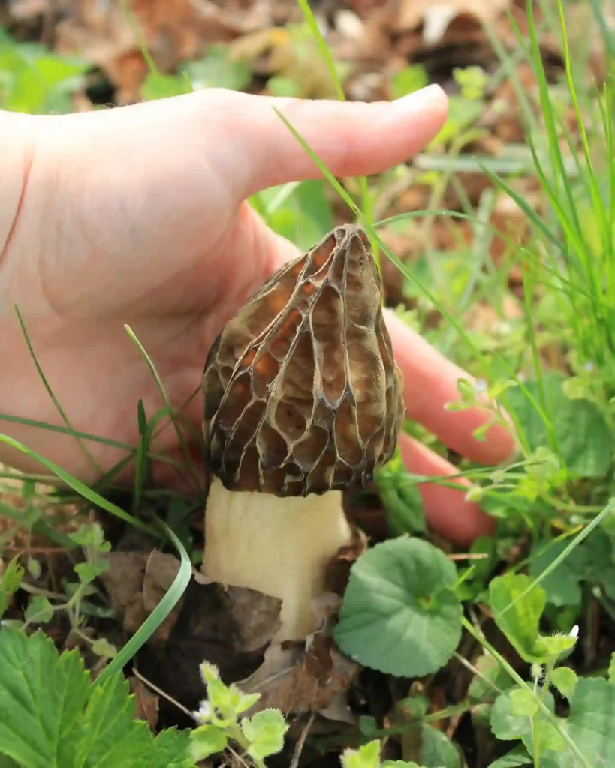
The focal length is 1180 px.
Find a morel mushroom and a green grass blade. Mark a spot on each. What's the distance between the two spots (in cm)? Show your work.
Morel mushroom: pixel (298, 422), depth: about 29.9 cm
Green grass blade: pixel (157, 610), depth: about 27.3 cm
Gap in the image plane: about 5.4 cm
Depth gap = 29.9 - 27.3 = 2.6 cm
Total distance = sqrt(gap in the image plane^2 + depth gap^2) = sqrt(5.4^2 + 2.6^2) = 6.0 cm
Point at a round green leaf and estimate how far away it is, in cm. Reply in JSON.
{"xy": [401, 610], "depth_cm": 31.1}
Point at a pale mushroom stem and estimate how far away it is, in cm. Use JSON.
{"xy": [275, 548], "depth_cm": 32.2}
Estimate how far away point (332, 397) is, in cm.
29.5
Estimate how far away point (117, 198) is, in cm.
30.7
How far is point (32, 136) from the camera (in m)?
0.315
